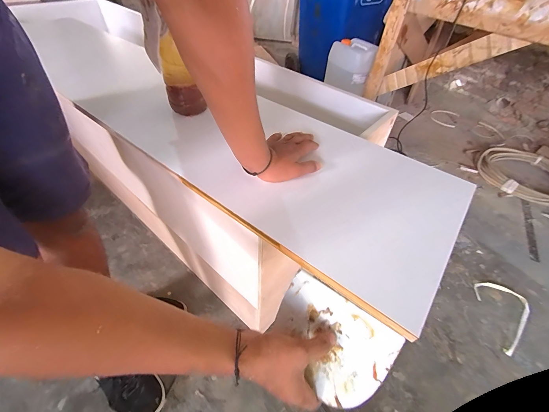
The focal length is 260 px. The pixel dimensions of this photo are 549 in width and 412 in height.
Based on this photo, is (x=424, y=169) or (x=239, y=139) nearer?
(x=239, y=139)

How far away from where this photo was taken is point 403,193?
1.503 ft

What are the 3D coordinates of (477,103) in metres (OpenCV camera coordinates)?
(1.468, -0.737, 1.884)

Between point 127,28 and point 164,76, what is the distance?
3.921ft

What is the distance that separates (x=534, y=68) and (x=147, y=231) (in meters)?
2.378

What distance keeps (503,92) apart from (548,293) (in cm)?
143.7

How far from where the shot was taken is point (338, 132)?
0.558m

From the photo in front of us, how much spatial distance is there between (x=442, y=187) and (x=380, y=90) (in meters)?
1.252

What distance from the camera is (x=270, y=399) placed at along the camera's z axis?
70.6cm

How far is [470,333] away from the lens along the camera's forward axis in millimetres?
863

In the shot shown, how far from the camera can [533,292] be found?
0.992 metres

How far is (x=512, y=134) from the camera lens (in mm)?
1754

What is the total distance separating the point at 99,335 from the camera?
21.4 cm

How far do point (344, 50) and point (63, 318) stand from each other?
5.905 ft

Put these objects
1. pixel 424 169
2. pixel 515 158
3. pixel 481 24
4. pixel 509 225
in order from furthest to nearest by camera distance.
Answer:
1. pixel 515 158
2. pixel 509 225
3. pixel 481 24
4. pixel 424 169

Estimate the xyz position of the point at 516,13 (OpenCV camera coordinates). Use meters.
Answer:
(0.909, -0.722, 0.983)

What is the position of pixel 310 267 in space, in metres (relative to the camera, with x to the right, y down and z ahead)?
(0.047, 0.080, 0.341)

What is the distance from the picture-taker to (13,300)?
19.4cm

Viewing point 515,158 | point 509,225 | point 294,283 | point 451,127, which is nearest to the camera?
point 294,283

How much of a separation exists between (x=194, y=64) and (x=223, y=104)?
0.055 meters

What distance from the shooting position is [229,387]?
718mm

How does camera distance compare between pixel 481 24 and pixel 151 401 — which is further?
pixel 481 24
